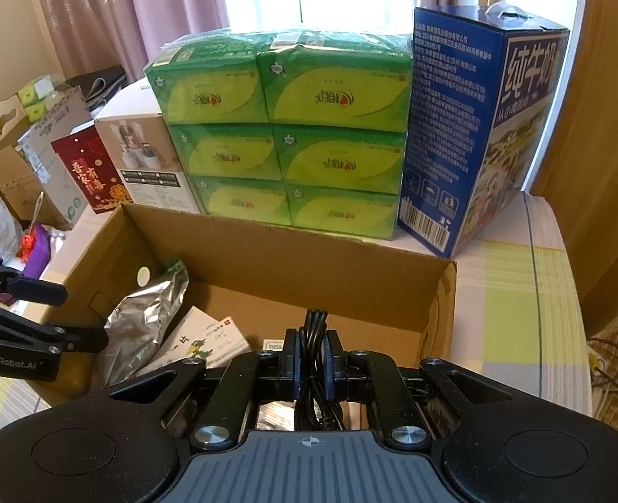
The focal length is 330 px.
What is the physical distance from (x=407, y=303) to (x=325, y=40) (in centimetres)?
24.1

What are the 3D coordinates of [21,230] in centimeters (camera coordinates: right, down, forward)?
(-94.2, -7.4, 80.1)

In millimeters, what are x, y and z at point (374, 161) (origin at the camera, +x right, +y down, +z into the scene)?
(64, -88, 317)

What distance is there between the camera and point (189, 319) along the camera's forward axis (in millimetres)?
333

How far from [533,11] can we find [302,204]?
0.50 m

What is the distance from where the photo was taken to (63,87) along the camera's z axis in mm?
882

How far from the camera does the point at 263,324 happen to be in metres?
0.35

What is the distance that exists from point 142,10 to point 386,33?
1224mm

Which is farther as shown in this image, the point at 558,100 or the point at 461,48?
the point at 558,100

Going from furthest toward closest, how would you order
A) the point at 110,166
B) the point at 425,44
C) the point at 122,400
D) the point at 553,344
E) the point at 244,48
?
the point at 110,166, the point at 553,344, the point at 244,48, the point at 425,44, the point at 122,400

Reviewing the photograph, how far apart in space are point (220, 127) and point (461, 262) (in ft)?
1.03

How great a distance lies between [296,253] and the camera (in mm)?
284

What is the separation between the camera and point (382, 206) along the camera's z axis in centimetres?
36.4

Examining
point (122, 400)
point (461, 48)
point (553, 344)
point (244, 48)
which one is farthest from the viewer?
point (553, 344)

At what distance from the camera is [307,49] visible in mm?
242

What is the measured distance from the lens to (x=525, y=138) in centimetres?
32.5

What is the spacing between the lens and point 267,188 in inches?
15.25

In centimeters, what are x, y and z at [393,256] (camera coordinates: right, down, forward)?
(6.3, 0.3, 24.8)

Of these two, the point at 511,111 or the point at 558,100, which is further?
the point at 558,100

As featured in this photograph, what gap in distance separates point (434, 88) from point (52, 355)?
33.7 centimetres

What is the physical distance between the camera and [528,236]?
393 mm

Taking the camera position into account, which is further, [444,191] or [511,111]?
[444,191]

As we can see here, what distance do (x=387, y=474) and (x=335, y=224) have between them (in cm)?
37.1
